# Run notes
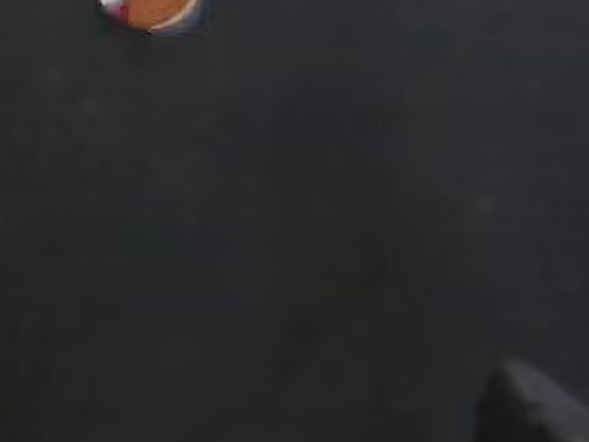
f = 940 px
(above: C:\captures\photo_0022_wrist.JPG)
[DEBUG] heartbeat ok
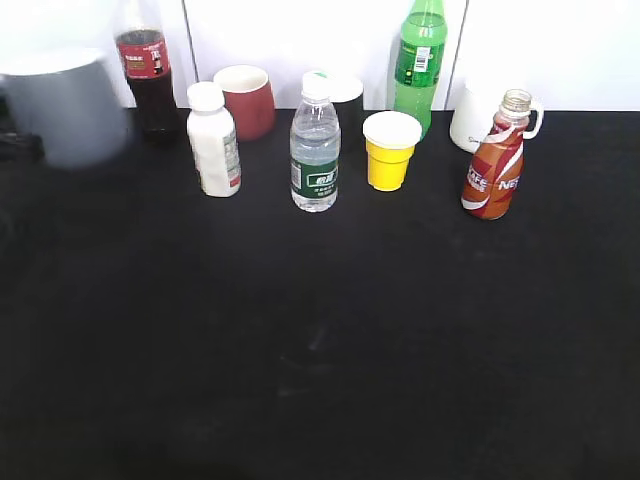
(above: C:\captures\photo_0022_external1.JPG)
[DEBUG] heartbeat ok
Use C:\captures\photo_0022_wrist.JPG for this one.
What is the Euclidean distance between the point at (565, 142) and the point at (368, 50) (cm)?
11 cm.
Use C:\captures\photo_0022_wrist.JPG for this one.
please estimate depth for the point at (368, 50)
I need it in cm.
49 cm.
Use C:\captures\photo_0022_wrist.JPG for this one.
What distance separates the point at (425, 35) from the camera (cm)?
50 cm.
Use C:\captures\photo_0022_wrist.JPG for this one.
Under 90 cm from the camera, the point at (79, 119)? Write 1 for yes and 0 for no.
1
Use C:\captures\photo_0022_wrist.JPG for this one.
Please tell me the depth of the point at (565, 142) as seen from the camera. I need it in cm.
46 cm.
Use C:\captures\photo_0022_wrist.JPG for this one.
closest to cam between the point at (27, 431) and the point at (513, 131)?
The point at (27, 431).
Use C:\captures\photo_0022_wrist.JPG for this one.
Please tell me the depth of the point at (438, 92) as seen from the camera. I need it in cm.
48 cm.
